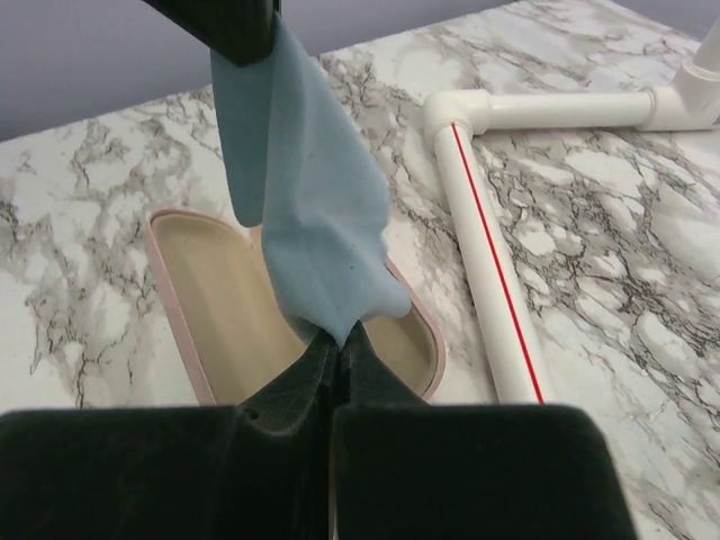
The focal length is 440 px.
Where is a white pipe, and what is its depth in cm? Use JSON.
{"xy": [521, 379], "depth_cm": 19.3}
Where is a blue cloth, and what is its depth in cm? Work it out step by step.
Location: (304, 177)
Edges: (248, 66), (369, 319)
Size in pixels = sqrt((369 - 248)**2 + (319 - 66)**2) = 280 px
Real size ~ 7.8 cm
Depth = focal length * real size / size in pixels = 440 * 7.8 / 280 = 12.3 cm
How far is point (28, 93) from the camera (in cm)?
37.4
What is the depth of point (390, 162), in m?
0.329
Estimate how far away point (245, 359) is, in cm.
23.0
